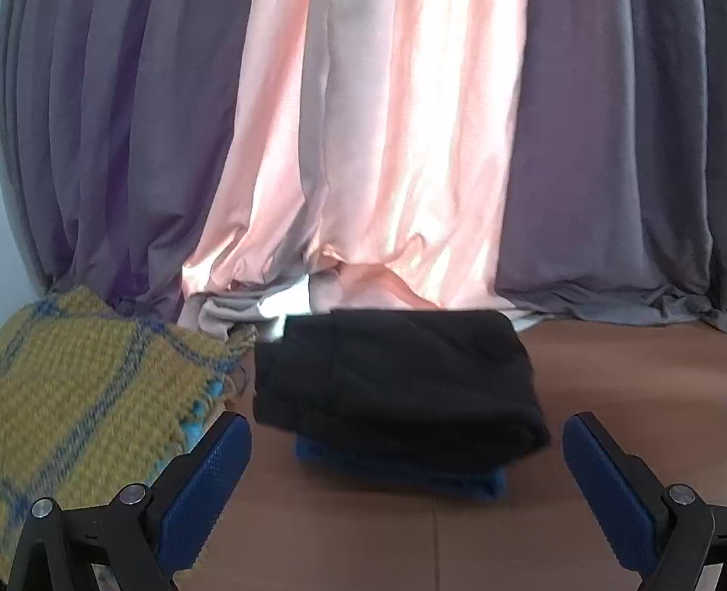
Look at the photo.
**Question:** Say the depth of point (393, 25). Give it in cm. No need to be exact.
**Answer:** Around 38 centimeters.

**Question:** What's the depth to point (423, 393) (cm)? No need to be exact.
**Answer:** It's roughly 34 centimeters from the lens.

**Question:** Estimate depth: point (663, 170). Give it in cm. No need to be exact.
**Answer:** Estimated at 49 centimeters.

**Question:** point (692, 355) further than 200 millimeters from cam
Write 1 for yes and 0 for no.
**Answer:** 1

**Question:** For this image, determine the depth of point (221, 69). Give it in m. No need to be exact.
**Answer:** Roughly 0.46 meters from the viewpoint.

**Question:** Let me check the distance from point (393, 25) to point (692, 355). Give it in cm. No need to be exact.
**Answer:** Roughly 72 centimeters in a straight line.

